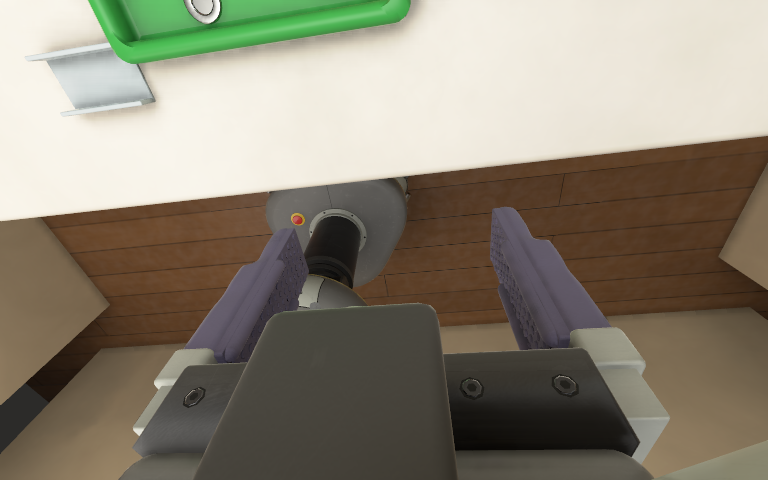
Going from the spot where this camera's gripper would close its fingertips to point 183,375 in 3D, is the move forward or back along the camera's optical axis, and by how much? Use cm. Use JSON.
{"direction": "back", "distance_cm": 8.2}

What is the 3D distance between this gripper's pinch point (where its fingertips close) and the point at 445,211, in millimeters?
1191

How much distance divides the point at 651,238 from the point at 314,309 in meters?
1.736

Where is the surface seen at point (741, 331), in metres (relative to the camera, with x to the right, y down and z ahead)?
(1.627, 0.416, 1.432)

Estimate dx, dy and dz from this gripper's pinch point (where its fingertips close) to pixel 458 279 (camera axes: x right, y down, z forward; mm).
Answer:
(352, 188, 1347)

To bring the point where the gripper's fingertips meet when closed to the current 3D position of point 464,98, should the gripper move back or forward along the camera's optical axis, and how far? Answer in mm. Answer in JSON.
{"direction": "forward", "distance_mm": 267}

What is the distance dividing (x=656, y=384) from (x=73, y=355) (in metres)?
3.075

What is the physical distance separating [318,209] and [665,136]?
0.856m

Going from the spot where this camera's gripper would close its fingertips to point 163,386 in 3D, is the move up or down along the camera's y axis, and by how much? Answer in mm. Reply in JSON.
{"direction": "down", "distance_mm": 39}

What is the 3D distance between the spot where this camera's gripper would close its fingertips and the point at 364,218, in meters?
0.899

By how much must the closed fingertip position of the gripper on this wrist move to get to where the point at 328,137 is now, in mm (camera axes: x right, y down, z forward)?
(-86, -151, 301)

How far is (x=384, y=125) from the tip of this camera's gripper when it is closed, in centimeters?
33.2

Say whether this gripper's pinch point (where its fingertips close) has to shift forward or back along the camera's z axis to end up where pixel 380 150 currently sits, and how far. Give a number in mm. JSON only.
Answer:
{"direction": "forward", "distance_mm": 308}

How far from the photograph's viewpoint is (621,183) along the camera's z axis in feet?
4.020

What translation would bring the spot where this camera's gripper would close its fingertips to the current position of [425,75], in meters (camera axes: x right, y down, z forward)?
(0.050, -0.216, 0.254)

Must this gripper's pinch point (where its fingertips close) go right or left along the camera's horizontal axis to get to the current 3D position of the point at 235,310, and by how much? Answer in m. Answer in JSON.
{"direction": "left", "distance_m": 0.056}

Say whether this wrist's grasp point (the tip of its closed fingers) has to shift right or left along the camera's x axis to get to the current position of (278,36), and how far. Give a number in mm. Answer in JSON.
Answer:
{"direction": "left", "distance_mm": 126}

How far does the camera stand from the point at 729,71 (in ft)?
1.306

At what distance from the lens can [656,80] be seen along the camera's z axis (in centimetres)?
40.6

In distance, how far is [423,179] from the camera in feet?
4.082
